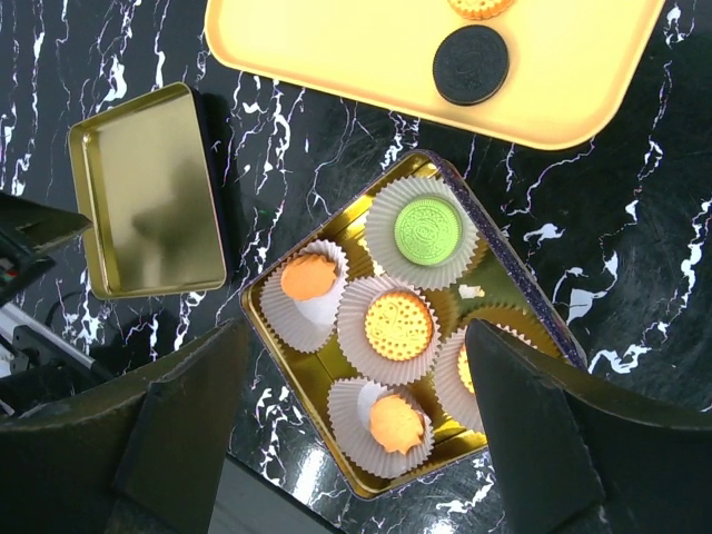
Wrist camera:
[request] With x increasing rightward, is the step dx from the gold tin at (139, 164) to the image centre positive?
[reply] yes
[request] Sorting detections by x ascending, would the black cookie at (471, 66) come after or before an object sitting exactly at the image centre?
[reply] after
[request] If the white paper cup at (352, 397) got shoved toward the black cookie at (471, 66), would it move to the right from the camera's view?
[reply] yes
